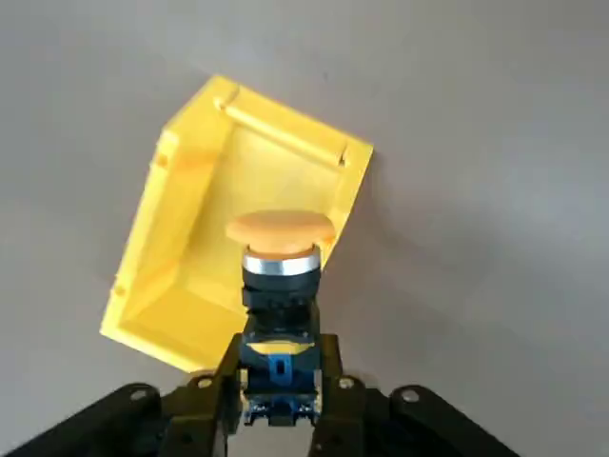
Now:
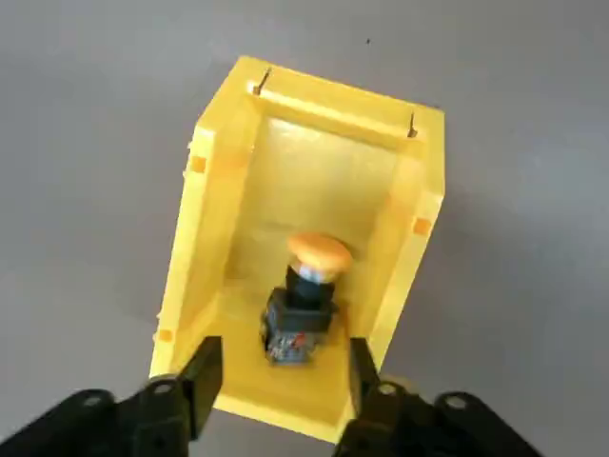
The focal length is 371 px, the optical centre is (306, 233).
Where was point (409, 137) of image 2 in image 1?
[339, 165]
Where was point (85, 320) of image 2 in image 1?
[61, 278]
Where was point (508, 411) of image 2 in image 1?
hidden
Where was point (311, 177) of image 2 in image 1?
[265, 182]
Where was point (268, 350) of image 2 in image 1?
moved
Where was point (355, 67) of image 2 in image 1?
[312, 95]
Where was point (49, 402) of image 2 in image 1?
[21, 346]
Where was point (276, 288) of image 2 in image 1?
moved
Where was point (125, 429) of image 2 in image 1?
on the gripper
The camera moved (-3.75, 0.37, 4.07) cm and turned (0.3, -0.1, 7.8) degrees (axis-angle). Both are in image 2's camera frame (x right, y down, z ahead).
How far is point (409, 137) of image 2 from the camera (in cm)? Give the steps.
Same point in image 1: (339, 165)
Lens distortion: small
Without the rotation = (339, 165) rotated by (-0.3, 0.1, -7.8) degrees = (330, 163)
Parallax in x = 330 - 409 = -79 px
Pixels from centre = 330 - 306 = 24 px
Depth = (focal length × move right - pixels from centre × move ahead) / parallax = (371 × (-3.75) - 24 × 4.07) / (-79) = (-1391.25 - 97.68) / (-79) = -1488.93 / (-79) = 18.8 cm
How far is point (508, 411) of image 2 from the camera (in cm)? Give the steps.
Same point in image 1: hidden, so can't triangulate
Depth ≈ 26.7 cm
